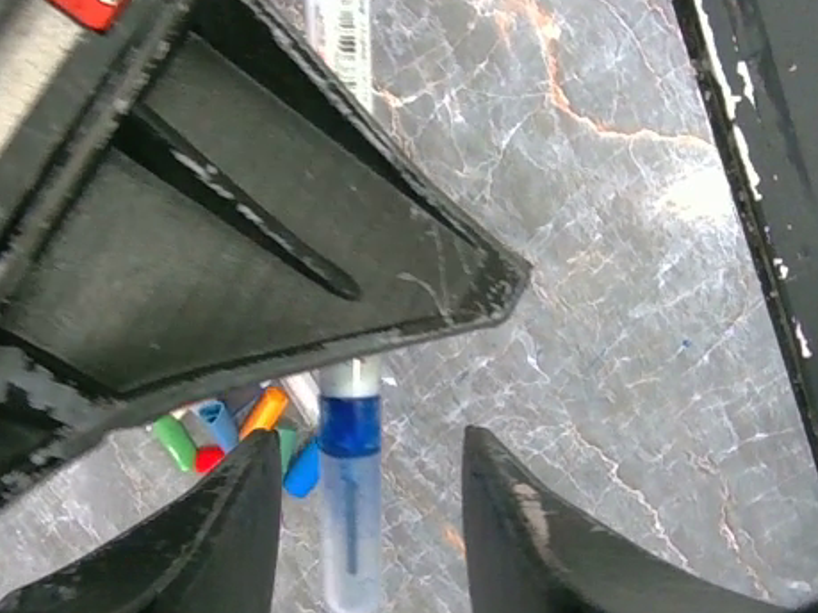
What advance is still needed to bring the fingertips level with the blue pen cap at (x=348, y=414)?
0.6 cm
